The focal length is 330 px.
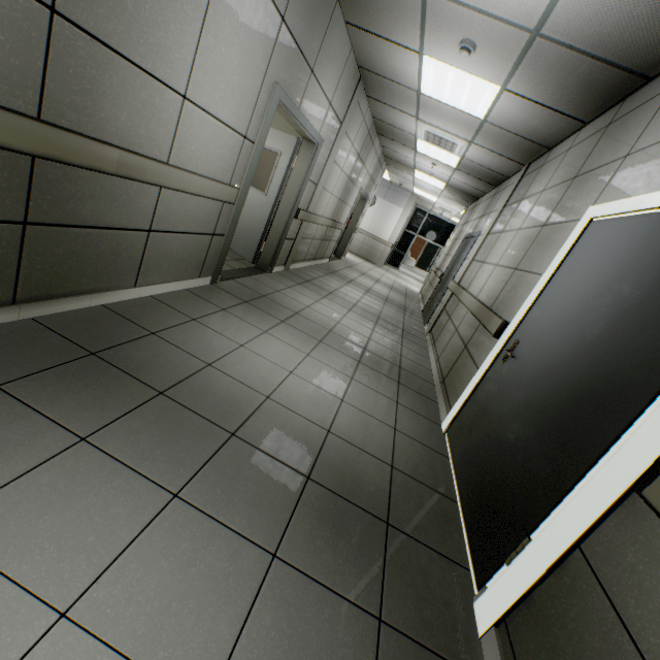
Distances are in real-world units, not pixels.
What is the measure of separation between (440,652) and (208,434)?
4.70 ft

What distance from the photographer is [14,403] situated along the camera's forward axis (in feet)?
4.95

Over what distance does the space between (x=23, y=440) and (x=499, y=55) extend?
462 cm

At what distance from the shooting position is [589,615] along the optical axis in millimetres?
1108

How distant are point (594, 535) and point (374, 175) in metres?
10.2

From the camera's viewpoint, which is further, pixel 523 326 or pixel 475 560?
pixel 523 326

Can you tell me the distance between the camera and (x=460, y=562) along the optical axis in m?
1.80

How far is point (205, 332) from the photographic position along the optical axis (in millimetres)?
2844

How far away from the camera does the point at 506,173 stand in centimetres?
623

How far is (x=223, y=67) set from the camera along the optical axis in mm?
2541

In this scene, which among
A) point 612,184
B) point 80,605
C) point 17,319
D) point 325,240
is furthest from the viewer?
point 325,240

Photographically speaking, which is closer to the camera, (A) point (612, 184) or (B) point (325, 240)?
(A) point (612, 184)

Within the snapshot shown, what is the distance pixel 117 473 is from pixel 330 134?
5332mm

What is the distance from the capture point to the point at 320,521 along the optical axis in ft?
5.42

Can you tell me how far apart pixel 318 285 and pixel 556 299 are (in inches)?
175

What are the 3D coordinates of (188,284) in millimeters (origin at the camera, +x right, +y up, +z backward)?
(-1501, 486, -3494)

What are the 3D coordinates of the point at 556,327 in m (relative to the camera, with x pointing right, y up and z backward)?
(1.48, 0.02, -2.15)

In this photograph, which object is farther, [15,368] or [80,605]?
[15,368]

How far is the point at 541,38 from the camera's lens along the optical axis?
9.02 feet

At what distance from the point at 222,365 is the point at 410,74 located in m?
4.47

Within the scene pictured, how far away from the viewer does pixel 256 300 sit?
4.09 m

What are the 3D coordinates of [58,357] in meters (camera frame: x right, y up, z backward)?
(-1.54, -0.15, -1.87)

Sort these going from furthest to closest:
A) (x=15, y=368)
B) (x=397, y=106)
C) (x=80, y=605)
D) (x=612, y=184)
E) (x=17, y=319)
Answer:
(x=397, y=106) > (x=612, y=184) > (x=17, y=319) > (x=15, y=368) > (x=80, y=605)
